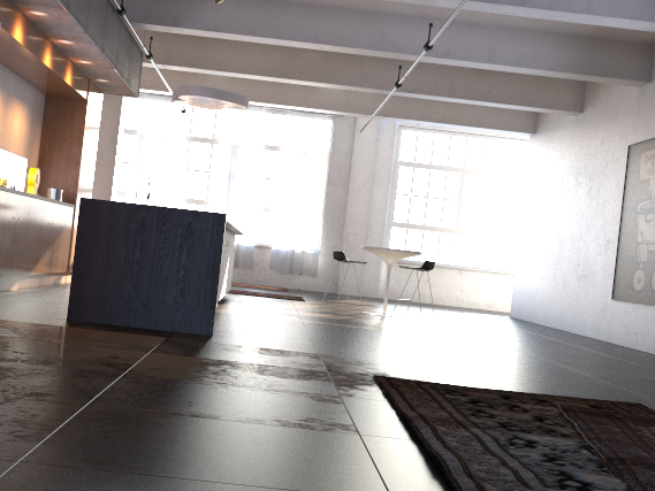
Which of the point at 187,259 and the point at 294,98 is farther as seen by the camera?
the point at 294,98

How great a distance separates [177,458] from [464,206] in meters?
19.3

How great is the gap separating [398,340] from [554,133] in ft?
30.5

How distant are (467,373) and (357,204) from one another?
47.6ft

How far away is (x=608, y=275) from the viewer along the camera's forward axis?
14.3 metres

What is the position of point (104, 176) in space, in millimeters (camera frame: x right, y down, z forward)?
(-4114, -1271, 18650)

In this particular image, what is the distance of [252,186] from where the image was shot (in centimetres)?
2161

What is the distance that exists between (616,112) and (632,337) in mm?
3498

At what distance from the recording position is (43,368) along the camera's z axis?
4974 millimetres

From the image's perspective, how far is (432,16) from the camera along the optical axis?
13.2 meters

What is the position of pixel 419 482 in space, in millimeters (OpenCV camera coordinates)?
(299, 770, 3315)

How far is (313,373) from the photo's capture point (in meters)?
6.13

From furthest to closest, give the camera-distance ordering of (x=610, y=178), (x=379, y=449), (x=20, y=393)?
(x=610, y=178) > (x=20, y=393) > (x=379, y=449)

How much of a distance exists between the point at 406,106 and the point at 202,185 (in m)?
5.08

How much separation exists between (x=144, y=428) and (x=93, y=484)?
924 millimetres

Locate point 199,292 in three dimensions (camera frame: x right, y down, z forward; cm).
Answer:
(-100, 37, 792)

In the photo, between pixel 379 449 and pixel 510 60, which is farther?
pixel 510 60

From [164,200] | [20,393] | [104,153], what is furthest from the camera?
[164,200]

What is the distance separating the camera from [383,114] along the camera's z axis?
62.6ft

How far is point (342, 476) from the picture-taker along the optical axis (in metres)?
3.26

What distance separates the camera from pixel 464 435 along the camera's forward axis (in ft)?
13.9

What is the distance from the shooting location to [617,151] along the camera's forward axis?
1448cm

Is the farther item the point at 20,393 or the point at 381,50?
the point at 381,50
